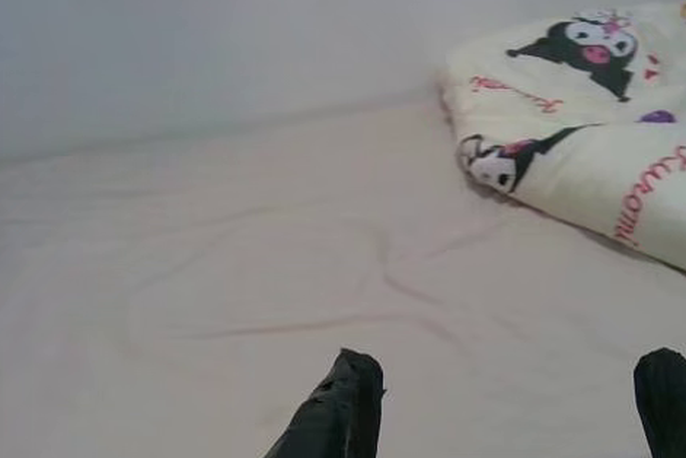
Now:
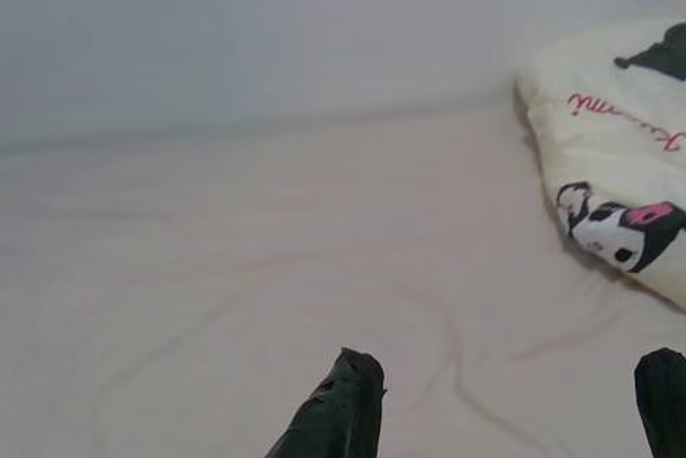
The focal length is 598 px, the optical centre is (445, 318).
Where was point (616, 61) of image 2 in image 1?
[508, 52]
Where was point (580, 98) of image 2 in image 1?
[479, 79]
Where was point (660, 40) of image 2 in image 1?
[543, 35]
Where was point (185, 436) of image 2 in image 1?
[187, 322]
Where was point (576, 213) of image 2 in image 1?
[472, 156]
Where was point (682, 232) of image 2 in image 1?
[537, 154]
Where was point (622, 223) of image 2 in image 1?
[500, 155]
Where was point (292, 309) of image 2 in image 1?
[263, 242]
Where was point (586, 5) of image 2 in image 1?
[487, 13]
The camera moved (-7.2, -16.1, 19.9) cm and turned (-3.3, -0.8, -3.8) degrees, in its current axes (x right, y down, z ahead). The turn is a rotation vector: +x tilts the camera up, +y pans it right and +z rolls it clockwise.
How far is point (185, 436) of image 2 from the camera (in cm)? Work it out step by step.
In image 1: (187, 322)
Lens distortion: small
Without the rotation = (187, 322) rotated by (3.3, 0.8, 3.8) degrees = (198, 271)
Shift in y = 271 − 436 = -165 px
Pixels from centre = 271 − 318 = -47 px
Depth = (focal length × move down − pixels from centre × move ahead) / shift = (598 × (-16.1) − (-47) × 19.9) / (-165) = (-9627.8 − (-935.3)) / (-165) = -8692.5 / (-165) = 52.7 cm
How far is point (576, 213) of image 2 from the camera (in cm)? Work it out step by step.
In image 1: (472, 156)
Lens distortion: small
Without the rotation = (472, 156) rotated by (3.3, 0.8, 3.8) degrees = (493, 121)
Shift in y = 121 − 213 = -92 px
Pixels from centre = 121 − 318 = -197 px
Depth = (focal length × move down − pixels from centre × move ahead) / shift = (598 × (-16.1) − (-197) × 19.9) / (-92) = (-9627.8 − (-3920.3)) / (-92) = -5707.5 / (-92) = 62.0 cm
